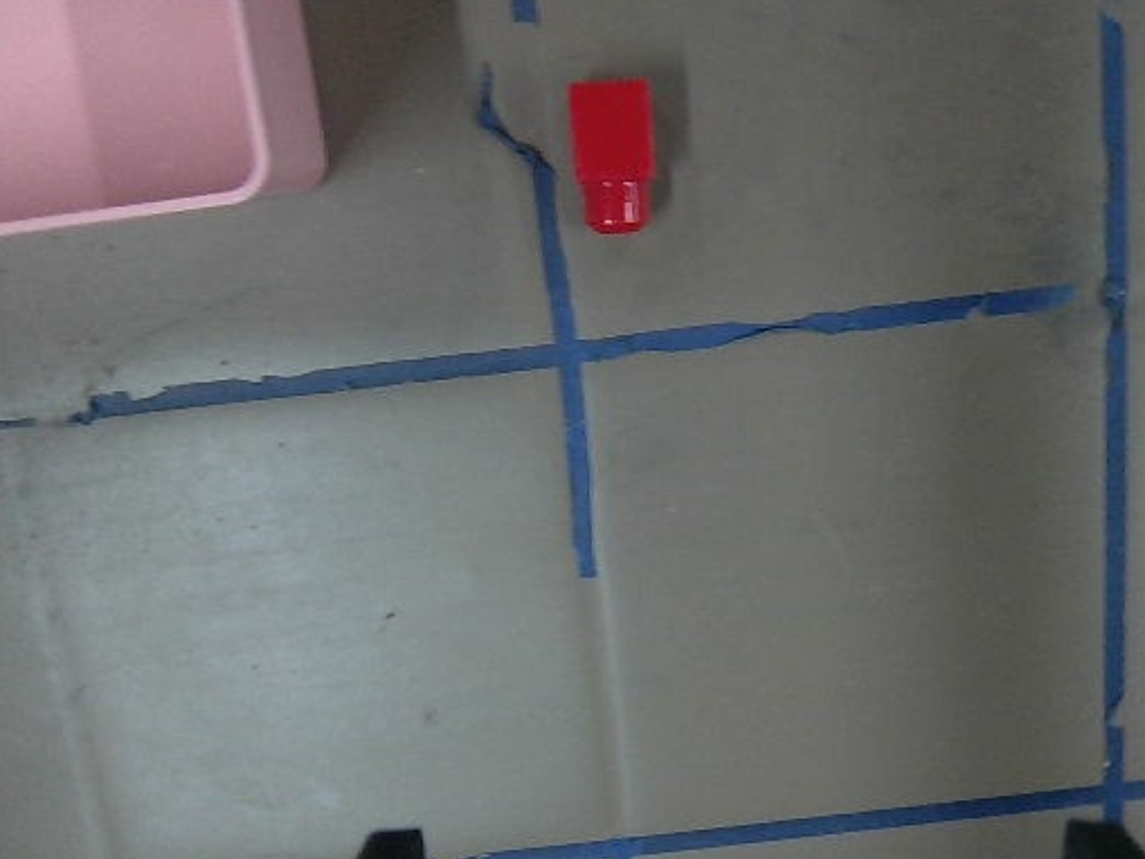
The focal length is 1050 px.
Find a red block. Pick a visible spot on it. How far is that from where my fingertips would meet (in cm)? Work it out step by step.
Where the fingertips would meet: at (738, 848), depth ≈ 16.0 cm
Red block: at (615, 140), depth ≈ 40.8 cm
Ahead = object depth − fingertip depth = 40.8 − 16.0 = 24.8 cm
Right of the fingertips ≈ -3.0 cm
Down from the fingertips ≈ -18.7 cm
Total distance = √(ahead² + right² + down²) = √(24.8² + (-3.0)² + (-18.7)²) = 31.2 cm
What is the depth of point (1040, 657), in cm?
49.1
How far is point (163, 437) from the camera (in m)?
0.458
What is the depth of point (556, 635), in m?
0.482
